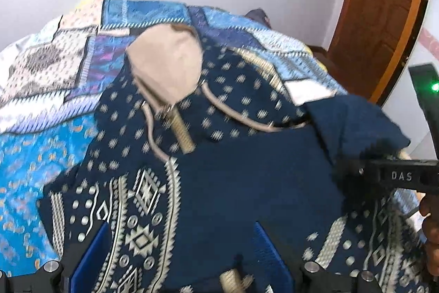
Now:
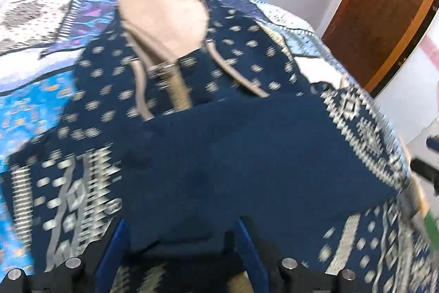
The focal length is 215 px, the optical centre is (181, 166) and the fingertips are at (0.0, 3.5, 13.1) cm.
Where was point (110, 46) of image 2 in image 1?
[124, 92]
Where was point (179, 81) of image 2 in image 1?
[179, 121]
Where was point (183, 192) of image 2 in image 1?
[185, 210]
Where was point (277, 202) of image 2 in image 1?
[263, 213]
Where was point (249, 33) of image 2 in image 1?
[238, 69]
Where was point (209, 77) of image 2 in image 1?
[204, 114]
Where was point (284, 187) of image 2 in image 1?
[269, 201]
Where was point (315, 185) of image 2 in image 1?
[299, 197]
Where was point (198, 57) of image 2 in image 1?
[192, 100]
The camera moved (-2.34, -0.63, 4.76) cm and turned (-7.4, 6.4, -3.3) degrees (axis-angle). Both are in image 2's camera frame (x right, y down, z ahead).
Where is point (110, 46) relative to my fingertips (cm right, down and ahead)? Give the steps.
Match in image 1: (124, 92)
Lens distortion: too large to triangulate
Depth ≈ 21.5 cm
Right of the camera ≈ -8.3 cm
Down from the camera ≈ -14.2 cm
From the fingertips = (right, down, depth) - fingertips = (-8.3, -14.2, 21.5) - (0.0, 3.5, 13.1) = (-8.3, -17.7, 8.4) cm
Between the fingers? no
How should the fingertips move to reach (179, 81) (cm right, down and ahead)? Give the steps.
Match in image 1: (179, 121)
Lens distortion: small
Corrected for the turn = (179, 121) rotated by (7.4, -6.4, 3.3) degrees = (158, 90)
Shift in x = 158 - 179 = -21 px
Pixels from centre = 158 - 181 = -23 px
Depth = (focal length * move right - pixels from centre * move ahead) / shift = (215 * (-2.34) - (-23) * 4.76) / (-21) = (-503.1 - (-109.48)) / (-21) = -393.62 / (-21) = 18.7 cm
Right of the camera ≈ -0.2 cm
Down from the camera ≈ -7.8 cm
From the fingertips = (right, down, depth) - fingertips = (-0.2, -7.8, 18.7) - (0.0, 3.5, 13.1) = (-0.2, -11.3, 5.6) cm
Between the fingers? no
